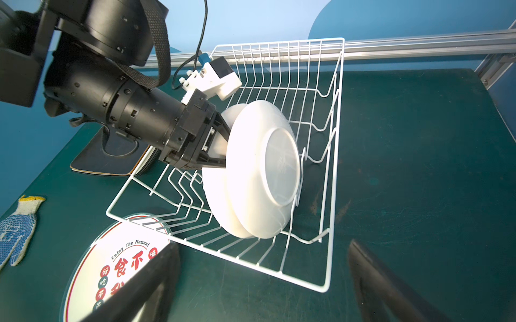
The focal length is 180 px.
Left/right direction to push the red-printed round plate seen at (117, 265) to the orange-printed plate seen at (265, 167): right.
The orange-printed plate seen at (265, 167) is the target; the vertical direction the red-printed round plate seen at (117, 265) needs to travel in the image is up.
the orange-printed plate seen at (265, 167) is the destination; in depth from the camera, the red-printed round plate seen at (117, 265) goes closer
